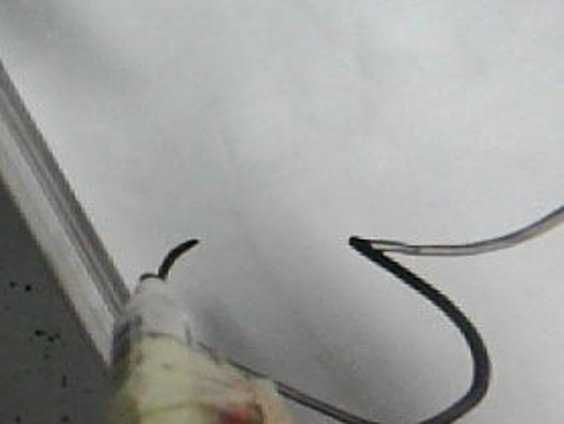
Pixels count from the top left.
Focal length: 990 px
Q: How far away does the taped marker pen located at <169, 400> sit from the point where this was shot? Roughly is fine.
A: about 5 inches
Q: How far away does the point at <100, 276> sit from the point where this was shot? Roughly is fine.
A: about 11 inches
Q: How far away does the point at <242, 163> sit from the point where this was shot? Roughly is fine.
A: about 10 inches
